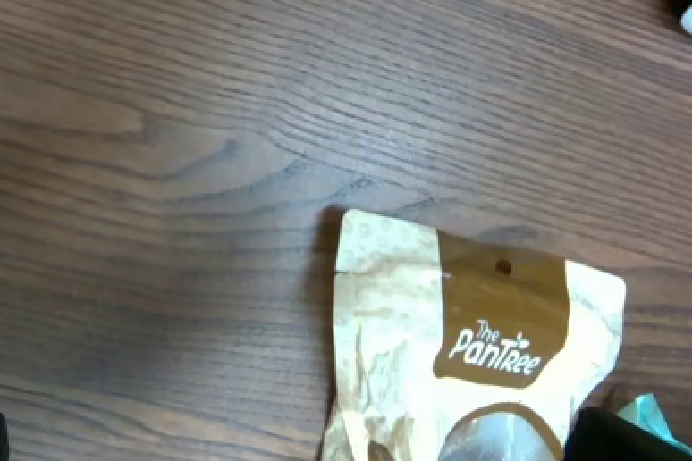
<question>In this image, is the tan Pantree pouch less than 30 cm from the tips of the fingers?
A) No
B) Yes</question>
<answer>B</answer>
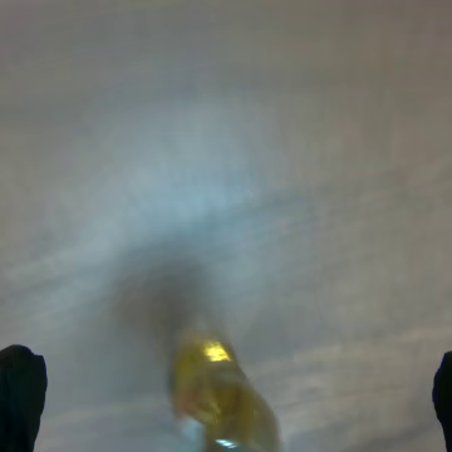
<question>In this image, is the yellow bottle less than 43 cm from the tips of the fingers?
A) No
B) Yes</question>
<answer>B</answer>
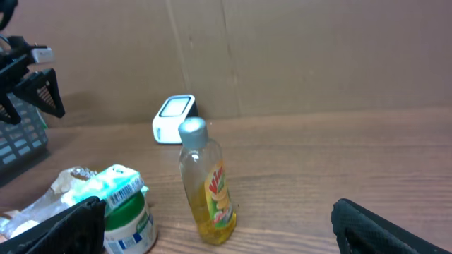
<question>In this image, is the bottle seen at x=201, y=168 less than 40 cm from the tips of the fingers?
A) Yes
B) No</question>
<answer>A</answer>
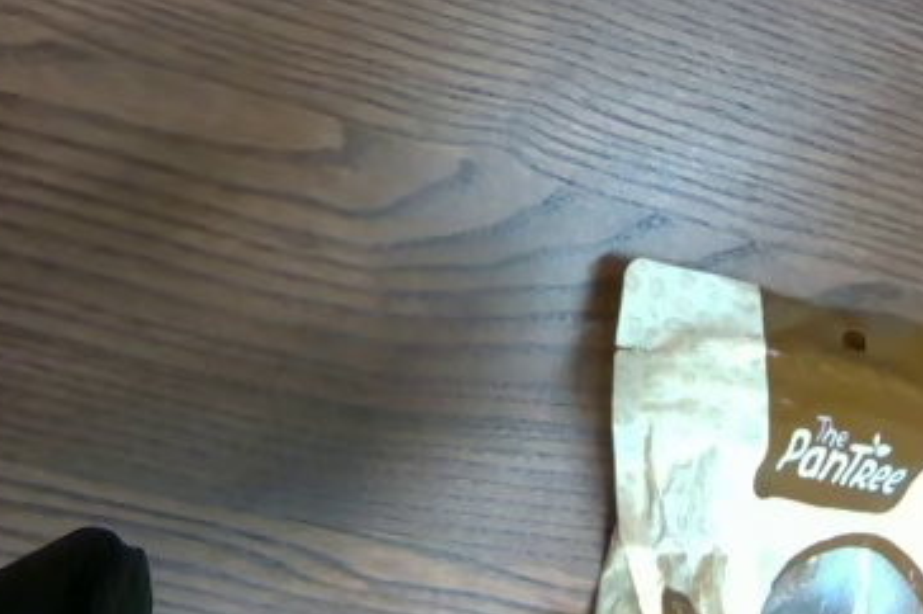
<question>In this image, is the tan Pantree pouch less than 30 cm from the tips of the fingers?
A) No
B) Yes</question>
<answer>B</answer>
